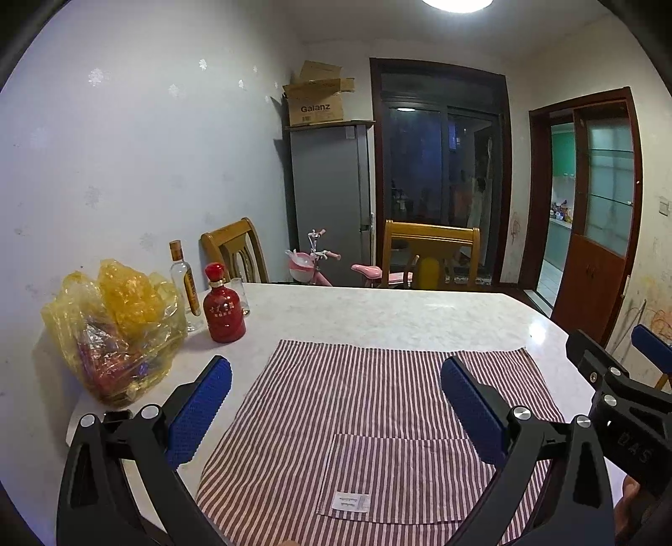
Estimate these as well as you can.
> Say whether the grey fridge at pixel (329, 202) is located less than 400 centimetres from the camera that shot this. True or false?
true
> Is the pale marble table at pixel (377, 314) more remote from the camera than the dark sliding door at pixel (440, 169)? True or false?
false
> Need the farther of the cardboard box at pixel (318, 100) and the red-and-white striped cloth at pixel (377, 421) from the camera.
It would be the cardboard box.
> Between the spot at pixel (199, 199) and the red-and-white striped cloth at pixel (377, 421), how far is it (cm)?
Roughly 101.9 centimetres.
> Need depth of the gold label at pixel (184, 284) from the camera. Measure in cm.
Around 59.1 centimetres.
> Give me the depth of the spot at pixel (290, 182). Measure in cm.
Looks like 200.1 centimetres.
